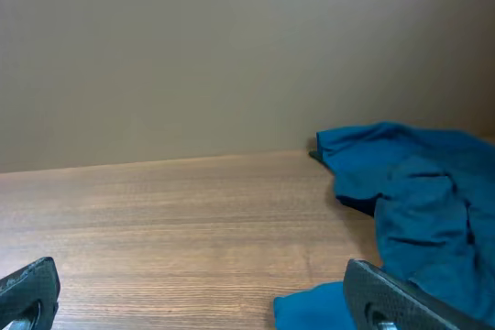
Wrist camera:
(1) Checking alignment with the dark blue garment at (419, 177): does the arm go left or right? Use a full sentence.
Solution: The lateral correction needed for the dark blue garment at (419, 177) is to the right.
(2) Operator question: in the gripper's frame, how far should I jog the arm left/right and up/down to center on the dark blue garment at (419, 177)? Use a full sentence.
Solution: The alignment correction needed for the dark blue garment at (419, 177) in the gripper's frame is 27.4 centimetres to the right and 10.5 centimetres down.
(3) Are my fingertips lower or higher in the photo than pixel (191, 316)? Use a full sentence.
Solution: The fingertips are higher in the photo.
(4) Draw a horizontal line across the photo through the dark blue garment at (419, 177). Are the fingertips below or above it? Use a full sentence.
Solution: In the photo, the fingertips are below the dark blue garment at (419, 177).
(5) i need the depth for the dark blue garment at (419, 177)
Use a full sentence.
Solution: Seen from the camera, the dark blue garment at (419, 177) lies at a depth of 38.5 centimetres.
